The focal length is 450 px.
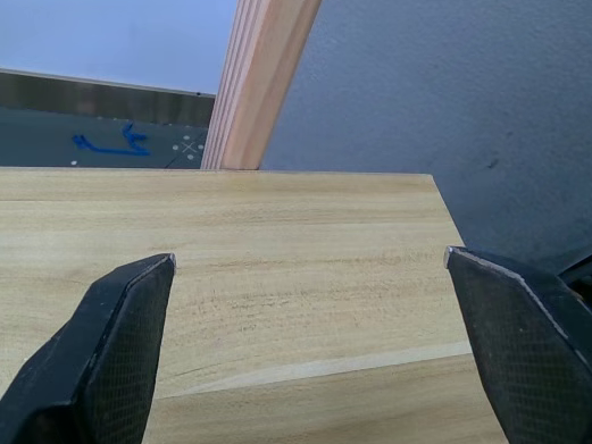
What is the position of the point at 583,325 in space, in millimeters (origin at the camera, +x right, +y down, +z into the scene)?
(42, 15, 67)

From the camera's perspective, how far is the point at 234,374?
17.6 centimetres

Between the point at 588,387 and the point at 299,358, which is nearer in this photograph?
the point at 588,387

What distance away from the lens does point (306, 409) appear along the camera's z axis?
0.18m

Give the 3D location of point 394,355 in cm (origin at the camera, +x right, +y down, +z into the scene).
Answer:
(4.4, 6.0, 20.0)

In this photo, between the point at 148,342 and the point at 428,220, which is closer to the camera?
the point at 148,342

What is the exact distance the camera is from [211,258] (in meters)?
0.20

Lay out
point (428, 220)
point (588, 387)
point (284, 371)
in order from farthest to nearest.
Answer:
point (428, 220) > point (284, 371) > point (588, 387)

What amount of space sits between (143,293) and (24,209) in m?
0.14

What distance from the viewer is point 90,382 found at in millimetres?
60

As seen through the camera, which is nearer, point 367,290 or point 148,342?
point 148,342

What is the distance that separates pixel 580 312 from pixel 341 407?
13.0 centimetres

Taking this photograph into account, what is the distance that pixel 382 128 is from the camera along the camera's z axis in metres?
0.60

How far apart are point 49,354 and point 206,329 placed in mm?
121

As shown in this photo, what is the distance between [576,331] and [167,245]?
0.17 meters

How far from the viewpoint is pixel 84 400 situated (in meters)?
0.06

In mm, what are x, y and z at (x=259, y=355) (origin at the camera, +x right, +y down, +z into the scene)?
(-15, 55, 182)

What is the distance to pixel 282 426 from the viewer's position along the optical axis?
0.17 metres

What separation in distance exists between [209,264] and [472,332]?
0.13 metres

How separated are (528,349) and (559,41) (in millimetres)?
580

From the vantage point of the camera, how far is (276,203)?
0.23 meters

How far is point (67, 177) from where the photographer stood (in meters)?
0.20

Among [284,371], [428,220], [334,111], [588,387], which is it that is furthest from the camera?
[334,111]
